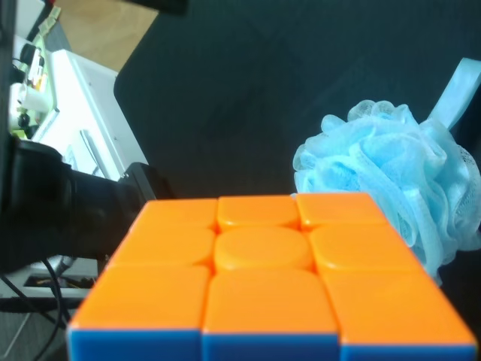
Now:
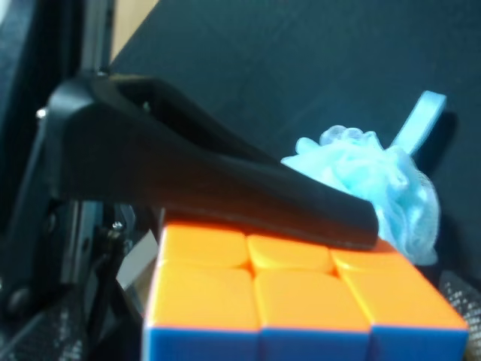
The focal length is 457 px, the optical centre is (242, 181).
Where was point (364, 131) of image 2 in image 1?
[395, 105]
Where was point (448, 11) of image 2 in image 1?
out of view
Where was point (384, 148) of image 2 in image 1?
[418, 121]
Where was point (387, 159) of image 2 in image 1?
[422, 133]
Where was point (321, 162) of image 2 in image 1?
[348, 140]
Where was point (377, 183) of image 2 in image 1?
[412, 158]
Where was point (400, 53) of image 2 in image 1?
[434, 19]
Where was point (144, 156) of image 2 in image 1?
moved
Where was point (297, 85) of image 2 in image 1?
[321, 62]
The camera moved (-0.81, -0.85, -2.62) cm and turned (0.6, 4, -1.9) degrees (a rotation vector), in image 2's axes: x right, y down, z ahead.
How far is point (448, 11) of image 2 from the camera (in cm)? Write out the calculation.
Same point in image 1: out of view, so can't triangulate
Depth ≈ 41.3 cm
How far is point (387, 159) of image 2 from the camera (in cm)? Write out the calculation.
Same point in image 1: (422, 133)
Lens distortion: small
Corrected for the turn = (422, 133) rotated by (-0.6, -4, 1.9) degrees = (387, 144)
Shift in y = 144 − 159 = -15 px
Pixels from centre = 144 − 181 = -37 px
Depth = (focal length × move down − pixels from centre × move ahead) ÷ shift = (457 × (-0.85) − (-37) × (-2.62)) ÷ (-15) = (-388.45 − 96.94) ÷ (-15) = -485.39 ÷ (-15) = 32.4 cm
